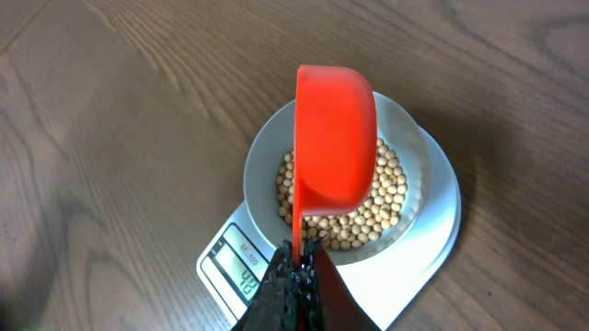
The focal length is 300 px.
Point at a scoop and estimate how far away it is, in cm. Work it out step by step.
Location: (336, 109)
Edge pixels: (295, 164), (374, 166)
Span in the image = √((374 - 295)² + (166 - 164)²) = 79 px
Actual span ≈ 2.6 cm
Depth = focal length × actual span / span in the image = 300 × 2.6 / 79 = 9.9 cm
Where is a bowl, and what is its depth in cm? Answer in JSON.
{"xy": [399, 131], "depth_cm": 19.2}
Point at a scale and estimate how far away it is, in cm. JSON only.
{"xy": [385, 279], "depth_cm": 20.0}
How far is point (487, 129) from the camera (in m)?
0.239
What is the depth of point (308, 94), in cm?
9.8
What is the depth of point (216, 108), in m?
0.353
